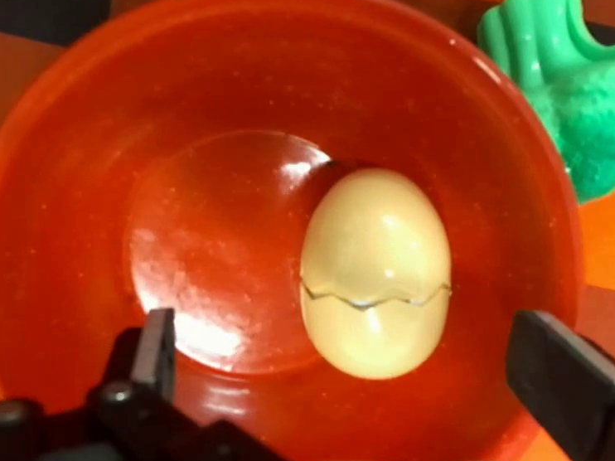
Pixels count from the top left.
[request] Across, is the egg at (375, 245) bigger than 6.1 centimetres? Reply YES or NO.
[reply] NO.
[request] From this vantage point, how far off is the green broccoli-looking toy at (593, 120) in cm?
[reply] About 15.0 centimetres.
[request] Estimate the actual length of the egg at (375, 245). Answer in cm.
[reply] About 6.2 centimetres.
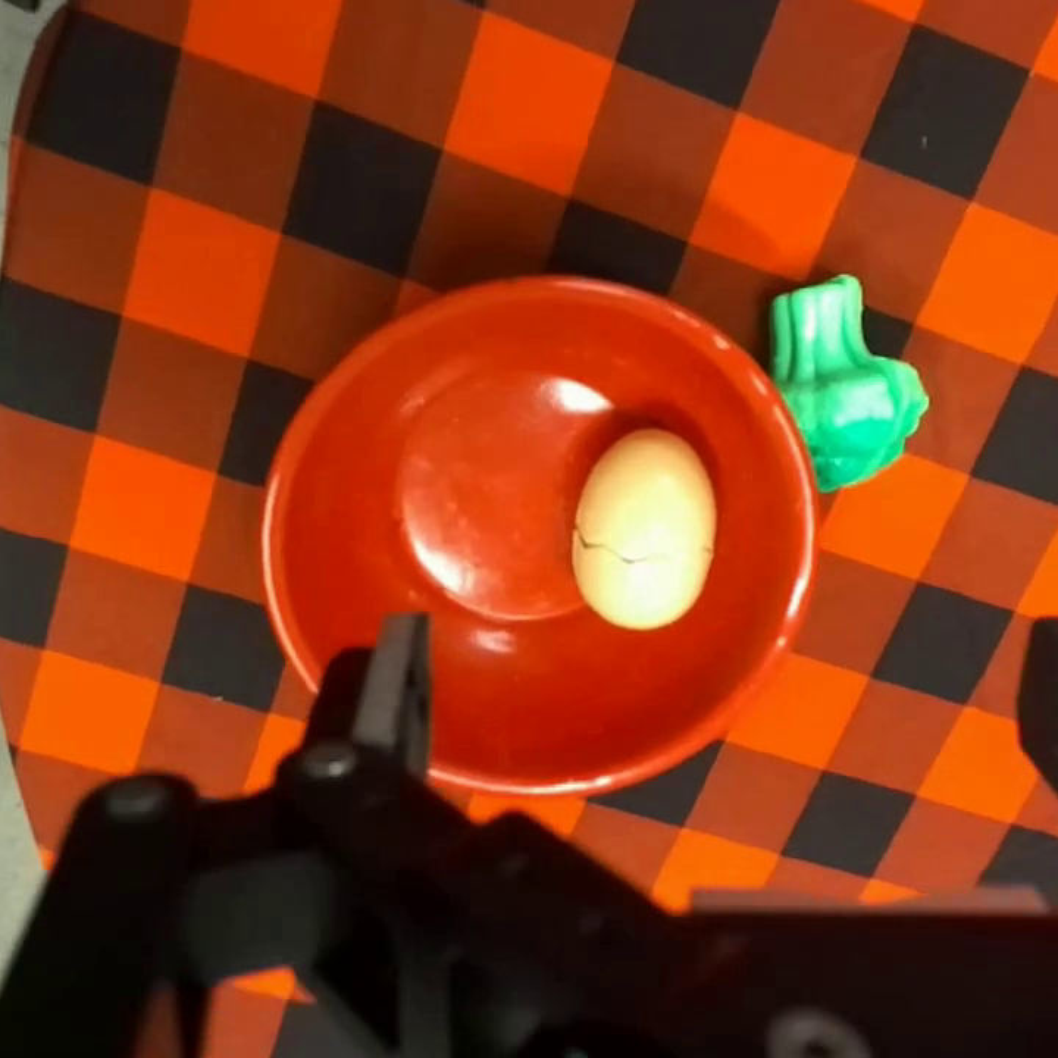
[request] Across, is the green toy broccoli at (841, 388) bigger than 5.7 centimetres? Reply YES or NO.
[reply] NO.
[request] From this vantage point, how far off is the bowl at (488, 485) in cm?
[reply] About 36.6 centimetres.
[request] Estimate the actual length of the green toy broccoli at (841, 388). Answer in cm.
[reply] About 6.0 centimetres.
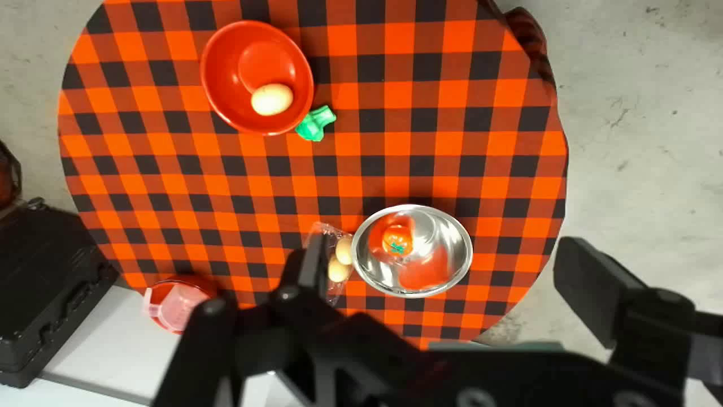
[request] From this vantage point, how far off is the egg at (272, 100) in cm?
[reply] About 60.6 centimetres.
